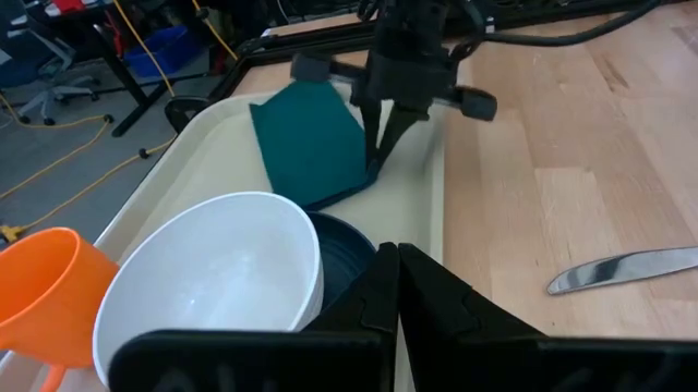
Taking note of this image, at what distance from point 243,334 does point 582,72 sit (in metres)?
0.505

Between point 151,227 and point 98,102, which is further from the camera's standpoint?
point 98,102

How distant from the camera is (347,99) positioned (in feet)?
1.568

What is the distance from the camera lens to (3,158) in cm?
286.5

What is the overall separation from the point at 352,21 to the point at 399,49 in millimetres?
467

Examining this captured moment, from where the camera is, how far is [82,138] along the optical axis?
278.7 centimetres

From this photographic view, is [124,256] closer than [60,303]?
No

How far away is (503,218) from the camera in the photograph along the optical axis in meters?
0.302

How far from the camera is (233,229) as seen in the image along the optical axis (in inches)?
11.04

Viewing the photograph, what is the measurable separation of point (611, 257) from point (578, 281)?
1.33 inches

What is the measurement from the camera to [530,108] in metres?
0.393

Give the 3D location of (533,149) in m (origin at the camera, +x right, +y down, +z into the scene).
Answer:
(0.181, -0.050, 0.349)

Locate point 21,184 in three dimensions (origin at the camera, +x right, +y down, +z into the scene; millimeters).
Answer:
(-2360, -111, 2490)

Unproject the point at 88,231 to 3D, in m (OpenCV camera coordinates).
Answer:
(-1.450, 0.173, 1.924)

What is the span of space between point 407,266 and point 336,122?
0.375 m

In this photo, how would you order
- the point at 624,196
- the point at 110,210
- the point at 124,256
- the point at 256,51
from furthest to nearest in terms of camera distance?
the point at 110,210, the point at 256,51, the point at 124,256, the point at 624,196

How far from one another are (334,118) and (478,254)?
0.254m

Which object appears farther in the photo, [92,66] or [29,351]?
[92,66]

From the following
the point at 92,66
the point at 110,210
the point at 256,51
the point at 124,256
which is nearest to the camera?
the point at 124,256

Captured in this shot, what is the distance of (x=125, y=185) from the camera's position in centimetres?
215.0

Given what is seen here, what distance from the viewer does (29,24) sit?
214.0 centimetres

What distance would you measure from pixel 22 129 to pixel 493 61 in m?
4.253

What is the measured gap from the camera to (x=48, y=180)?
2.437 metres
